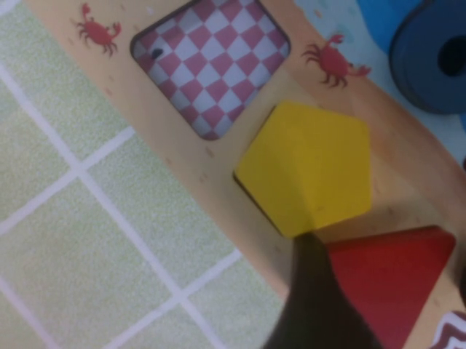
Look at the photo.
From the image, the width of the yellow pentagon is estimated at 37 mm.
Measured from the camera, the red triangle is 120 mm away.
